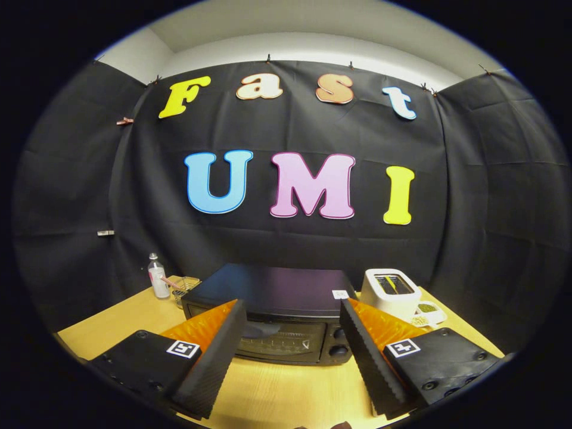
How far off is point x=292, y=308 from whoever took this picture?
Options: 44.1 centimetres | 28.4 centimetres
28.4 centimetres
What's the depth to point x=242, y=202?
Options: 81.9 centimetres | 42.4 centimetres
81.9 centimetres
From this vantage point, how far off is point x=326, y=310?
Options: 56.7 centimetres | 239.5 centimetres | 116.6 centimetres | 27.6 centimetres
27.6 centimetres
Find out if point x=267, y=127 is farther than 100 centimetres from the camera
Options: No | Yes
No
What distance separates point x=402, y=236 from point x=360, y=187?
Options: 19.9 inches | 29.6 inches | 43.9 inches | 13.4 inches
13.4 inches
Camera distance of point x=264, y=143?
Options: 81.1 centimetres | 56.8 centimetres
81.1 centimetres
